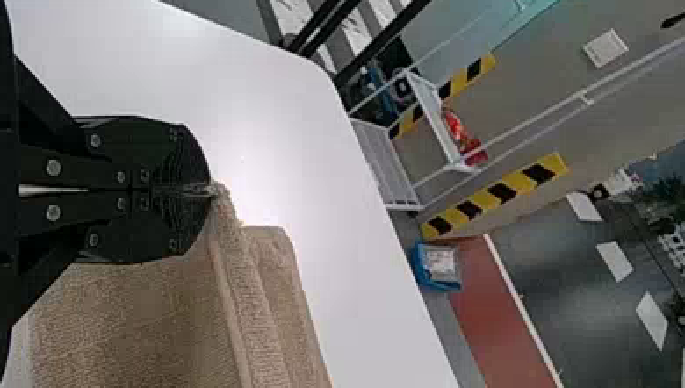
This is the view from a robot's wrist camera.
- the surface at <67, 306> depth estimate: 0.20 m
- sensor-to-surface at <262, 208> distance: 0.33 m
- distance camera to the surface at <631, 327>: 4.51 m
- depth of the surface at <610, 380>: 3.23 m
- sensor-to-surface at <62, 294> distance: 0.20 m
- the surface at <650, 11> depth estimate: 1.51 m
